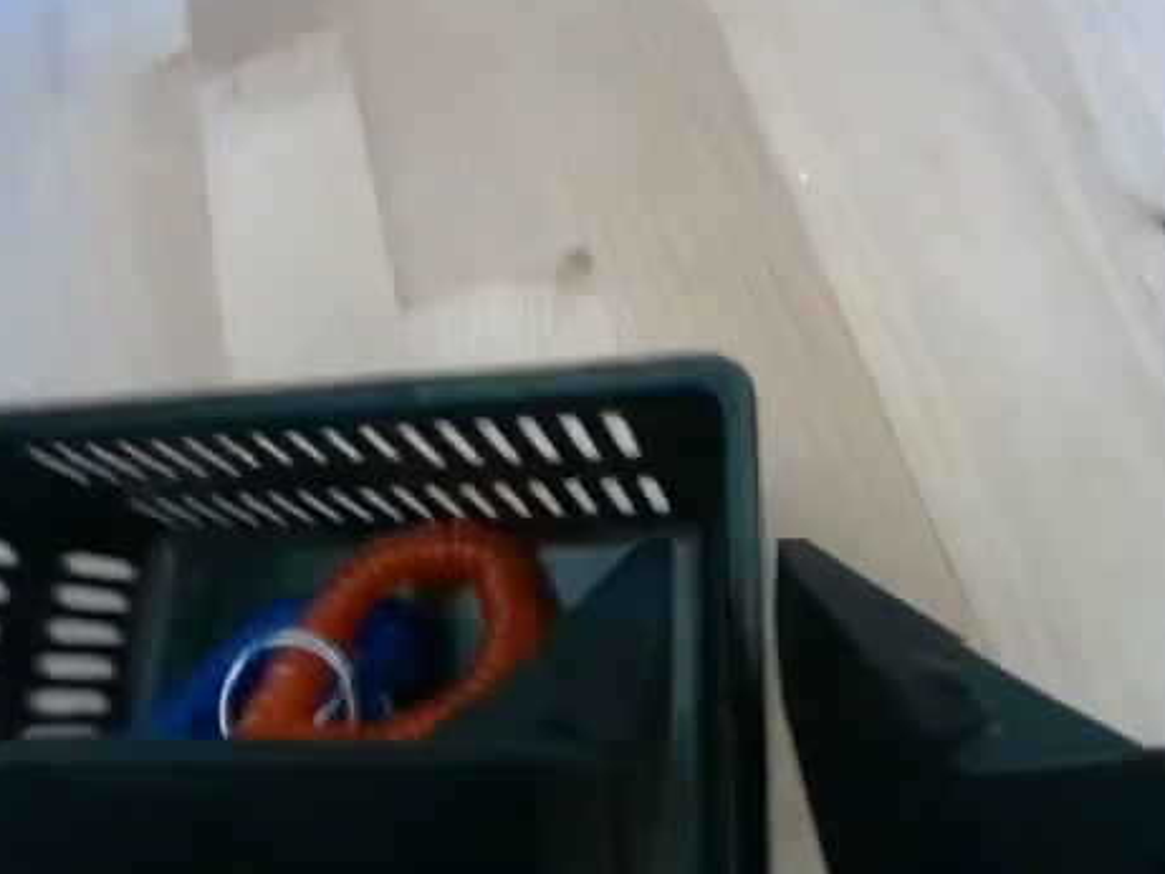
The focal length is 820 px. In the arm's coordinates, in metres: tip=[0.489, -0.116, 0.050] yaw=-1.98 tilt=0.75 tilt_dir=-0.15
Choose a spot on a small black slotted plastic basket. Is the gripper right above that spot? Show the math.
Small black slotted plastic basket: pixel (84, 531)
Going straight down, the gripper lands at: (719, 577)
Gap right in the image ≈ -0.133 m
Gap up in the image ≈ 0.020 m
Image right, in the arm's axes = (cos(yaw), sin(yaw)) = (cos(-1.98), sin(-1.98)) = (-0.398, -0.917)
Image up, in the arm's axes = (-sin(yaw), cos(yaw)) = (0.917, -0.398)
Move = gap right × image right + gap up × image up = -0.133 × (-0.398, -0.917) + 0.020 × (0.917, -0.398) = (0.071, 0.114) m
Target = tip + move = (0.489, -0.116) + (0.071, 0.114) = (0.560, -0.002) m
Length of the move = √(0.071² + 0.114²) = 0.134 m
Lined up (within 0.02 m)? 0.134 ≥ 0.02, so no
